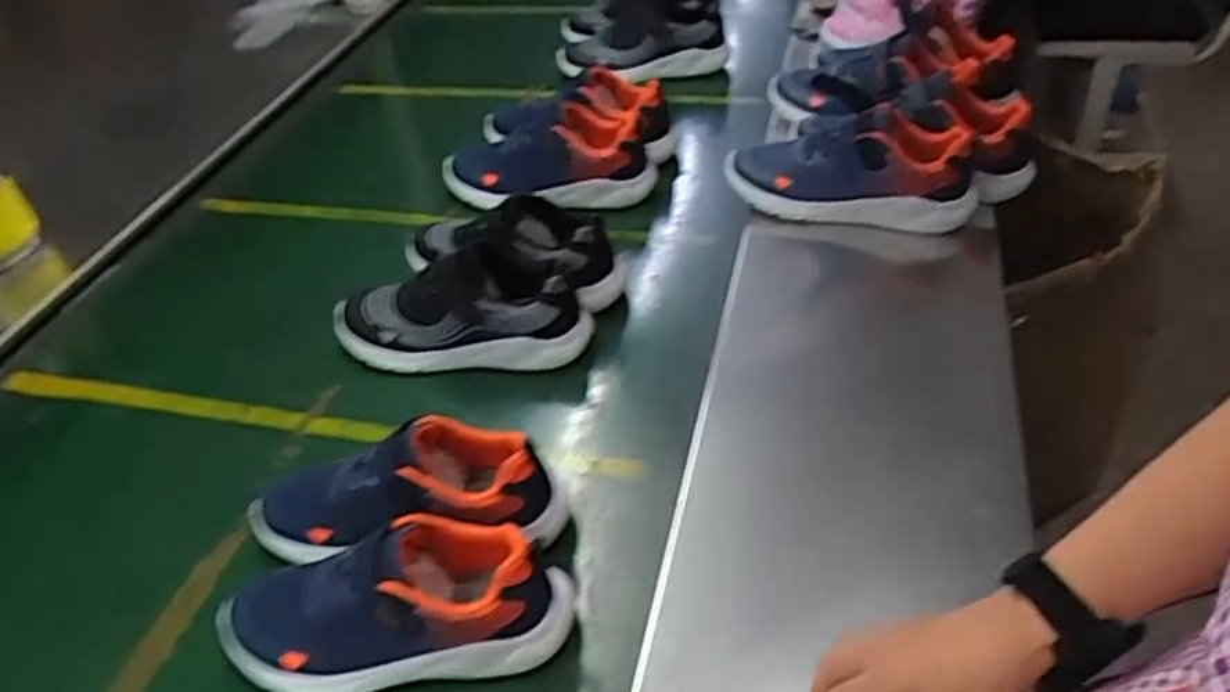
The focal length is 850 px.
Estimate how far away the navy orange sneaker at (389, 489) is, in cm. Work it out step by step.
Opposite edges: (248, 517), (564, 495)
Actual span across the view ≈ 25.6 cm
Span in the image = sqrt((564 - 248)^2 + (517 - 495)^2) = 317 px
Distance = focal length * actual span / span in the image = 850 * 25.6 / 317 = 68.6 cm
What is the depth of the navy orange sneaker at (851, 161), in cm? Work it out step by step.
Opposite edges: (724, 164), (976, 187)
Actual span across the view ≈ 28.0 cm
Span in the image = sqrt((976 - 724)^2 + (187 - 164)^2) = 253 px
Distance = focal length * actual span / span in the image = 850 * 28.0 / 253 = 94.1 cm
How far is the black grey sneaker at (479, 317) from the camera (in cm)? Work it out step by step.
Opposite edges: (332, 318), (592, 315)
Actual span across the view ≈ 26.6 cm
Span in the image = sqrt((592 - 332)^2 + (318 - 315)^2) = 260 px
Distance = focal length * actual span / span in the image = 850 * 26.6 / 260 = 87.0 cm
